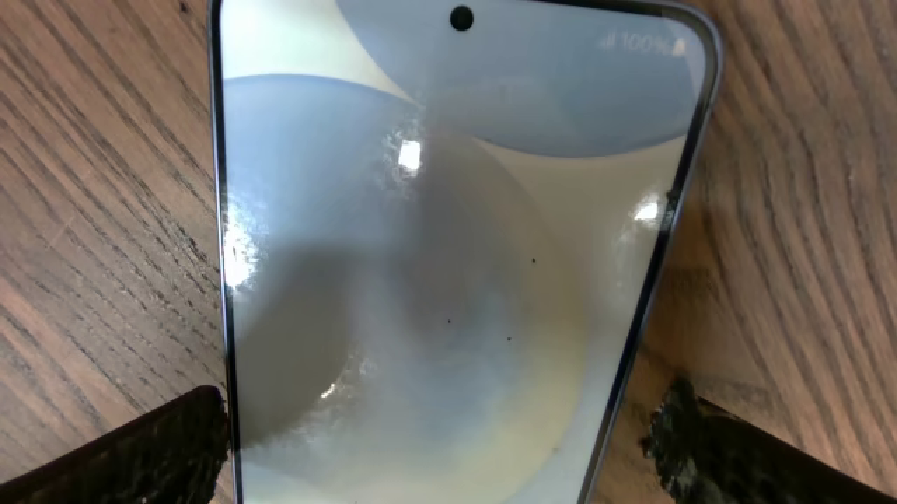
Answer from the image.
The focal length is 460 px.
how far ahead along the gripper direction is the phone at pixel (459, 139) Ignoring sideways offset, the phone at pixel (459, 139) is ahead of the fingertips along the approach axis by 0.8 cm.
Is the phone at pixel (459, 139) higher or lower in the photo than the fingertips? In the photo, the phone at pixel (459, 139) appears higher than the fingertips.
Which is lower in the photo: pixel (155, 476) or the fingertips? In the photo, pixel (155, 476) appears lower than the fingertips.
